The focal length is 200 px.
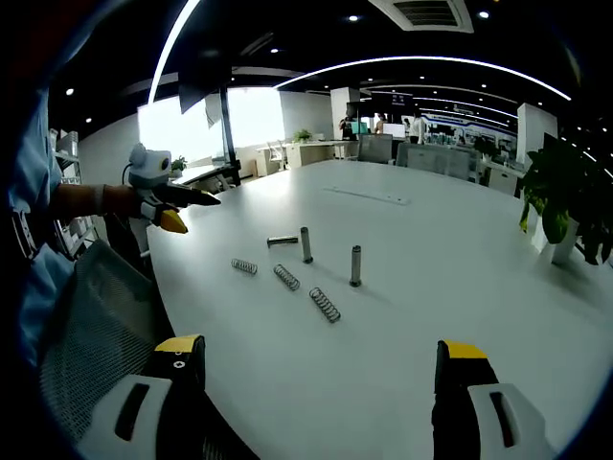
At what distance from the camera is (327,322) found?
0.736 ft

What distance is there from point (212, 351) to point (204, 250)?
0.836 ft

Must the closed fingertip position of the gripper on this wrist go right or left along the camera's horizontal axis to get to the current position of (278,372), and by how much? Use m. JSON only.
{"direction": "left", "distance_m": 0.042}

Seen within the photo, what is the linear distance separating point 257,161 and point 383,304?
16.193 ft

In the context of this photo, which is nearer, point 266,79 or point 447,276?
point 447,276

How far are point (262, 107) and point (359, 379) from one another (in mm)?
5211

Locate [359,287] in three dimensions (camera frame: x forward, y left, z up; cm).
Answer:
(26.8, -6.0, -6.0)

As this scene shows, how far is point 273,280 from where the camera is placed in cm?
29.7

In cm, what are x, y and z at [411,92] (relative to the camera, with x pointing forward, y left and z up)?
(396.9, -262.6, 417.0)

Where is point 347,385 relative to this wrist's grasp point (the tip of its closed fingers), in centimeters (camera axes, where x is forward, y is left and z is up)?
(2.9, -2.5, -7.0)

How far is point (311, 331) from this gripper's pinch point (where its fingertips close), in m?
0.097

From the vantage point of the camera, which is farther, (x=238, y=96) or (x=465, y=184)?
(x=238, y=96)

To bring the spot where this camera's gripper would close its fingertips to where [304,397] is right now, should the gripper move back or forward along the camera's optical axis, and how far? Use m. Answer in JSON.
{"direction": "forward", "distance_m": 0.023}

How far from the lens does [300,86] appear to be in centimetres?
414.5

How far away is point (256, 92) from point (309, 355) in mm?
5175

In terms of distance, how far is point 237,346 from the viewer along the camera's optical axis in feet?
0.652

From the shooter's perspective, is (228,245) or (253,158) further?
(253,158)

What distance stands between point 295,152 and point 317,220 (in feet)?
11.864

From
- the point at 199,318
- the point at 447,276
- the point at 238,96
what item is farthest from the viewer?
the point at 238,96

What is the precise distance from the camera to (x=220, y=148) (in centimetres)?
98.9

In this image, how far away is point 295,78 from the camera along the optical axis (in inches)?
137.04

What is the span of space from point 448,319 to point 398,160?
1103 millimetres

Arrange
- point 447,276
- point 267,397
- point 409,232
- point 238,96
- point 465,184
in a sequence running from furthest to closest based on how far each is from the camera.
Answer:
1. point 238,96
2. point 465,184
3. point 409,232
4. point 447,276
5. point 267,397

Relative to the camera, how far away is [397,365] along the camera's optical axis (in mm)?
165

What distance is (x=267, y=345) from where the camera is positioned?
0.656ft

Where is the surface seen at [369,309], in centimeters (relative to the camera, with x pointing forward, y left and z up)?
(23.5, -6.6, -8.0)

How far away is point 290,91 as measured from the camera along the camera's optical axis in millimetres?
4120
